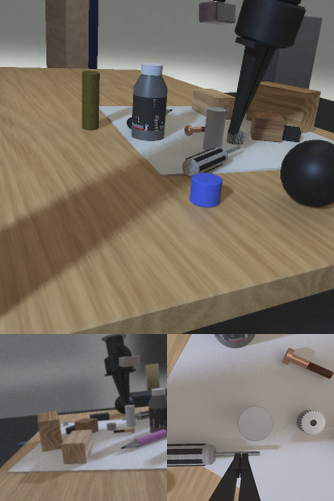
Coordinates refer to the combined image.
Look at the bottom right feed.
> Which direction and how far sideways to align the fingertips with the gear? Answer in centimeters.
7.5 to the right
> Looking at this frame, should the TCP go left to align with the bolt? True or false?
False.
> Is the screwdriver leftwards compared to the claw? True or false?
True.
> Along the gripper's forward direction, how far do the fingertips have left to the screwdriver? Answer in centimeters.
1.2
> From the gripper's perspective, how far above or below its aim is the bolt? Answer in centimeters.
8.3 up
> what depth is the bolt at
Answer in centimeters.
14.4
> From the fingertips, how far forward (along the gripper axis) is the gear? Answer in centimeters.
2.5
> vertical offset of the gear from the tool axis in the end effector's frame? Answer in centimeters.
2.5 up
